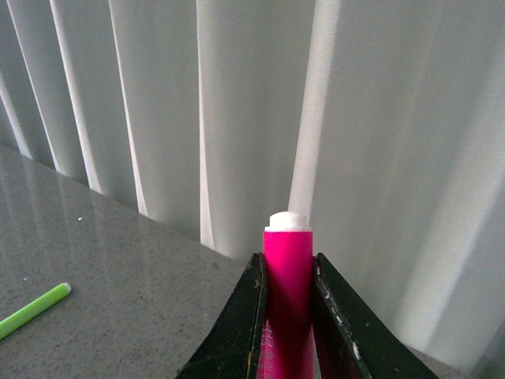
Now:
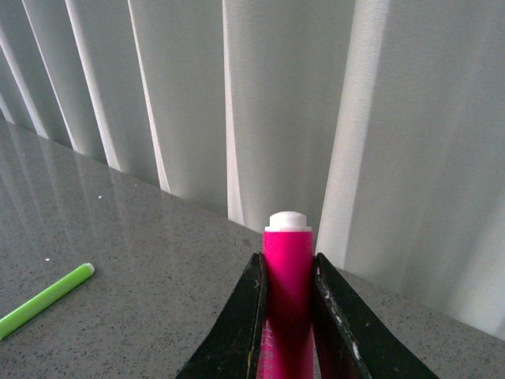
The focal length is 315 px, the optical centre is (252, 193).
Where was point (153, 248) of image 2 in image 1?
[128, 269]
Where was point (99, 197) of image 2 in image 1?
[79, 218]
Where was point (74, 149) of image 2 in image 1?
[57, 170]
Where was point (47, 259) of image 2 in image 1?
[25, 278]
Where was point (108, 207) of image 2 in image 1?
[87, 228]
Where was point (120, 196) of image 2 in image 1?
[99, 218]
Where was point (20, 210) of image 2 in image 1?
[0, 229]
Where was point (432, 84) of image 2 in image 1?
[368, 138]
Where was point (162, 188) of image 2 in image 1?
[140, 211]
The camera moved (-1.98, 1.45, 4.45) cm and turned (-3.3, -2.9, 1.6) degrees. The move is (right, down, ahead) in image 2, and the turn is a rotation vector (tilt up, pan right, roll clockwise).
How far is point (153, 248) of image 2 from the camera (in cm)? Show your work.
Same point in image 1: (128, 269)
Lens distortion: small
Without the rotation = (128, 269) rotated by (3.3, 2.9, -1.6) degrees = (149, 252)
Parallax in x = 149 − 153 = -4 px, too small to triangulate
Depth by eye ≈ 41.2 cm
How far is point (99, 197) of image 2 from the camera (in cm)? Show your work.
Same point in image 1: (79, 218)
Lens distortion: small
Without the rotation = (79, 218) rotated by (3.3, 2.9, -1.6) degrees = (100, 204)
Parallax in y = 204 − 197 = 7 px, too small to triangulate
Depth by eye ≈ 53.4 cm
